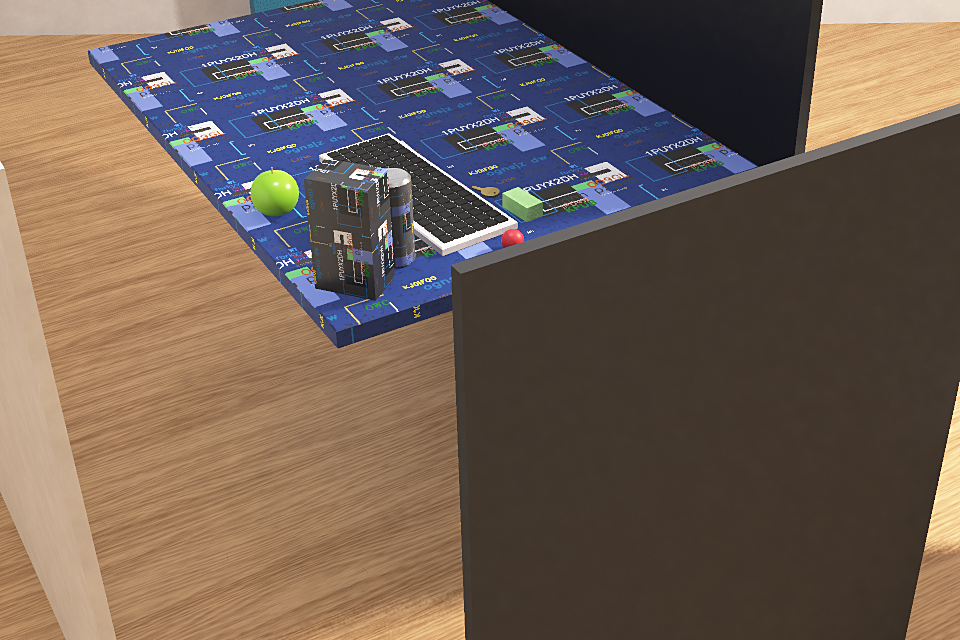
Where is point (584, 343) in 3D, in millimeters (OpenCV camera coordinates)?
(114, 26, 1525)

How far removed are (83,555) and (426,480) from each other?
3.241ft

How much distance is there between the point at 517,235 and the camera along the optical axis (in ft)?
6.404

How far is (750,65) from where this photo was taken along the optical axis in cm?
211.2

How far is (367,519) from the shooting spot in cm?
258.5

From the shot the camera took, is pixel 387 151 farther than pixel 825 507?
Yes

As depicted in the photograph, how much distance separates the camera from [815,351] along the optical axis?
5.722 ft

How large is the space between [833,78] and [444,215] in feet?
8.094

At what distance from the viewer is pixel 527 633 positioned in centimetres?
172.3

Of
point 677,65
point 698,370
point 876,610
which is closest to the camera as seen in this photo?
point 698,370

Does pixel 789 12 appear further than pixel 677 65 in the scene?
No

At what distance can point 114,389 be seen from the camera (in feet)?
9.641

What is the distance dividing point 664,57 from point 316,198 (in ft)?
2.499

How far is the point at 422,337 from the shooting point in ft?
10.086

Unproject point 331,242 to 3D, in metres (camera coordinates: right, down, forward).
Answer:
(-0.197, -0.103, 1.846)

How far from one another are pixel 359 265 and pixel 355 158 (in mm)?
380

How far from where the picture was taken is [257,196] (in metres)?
2.034
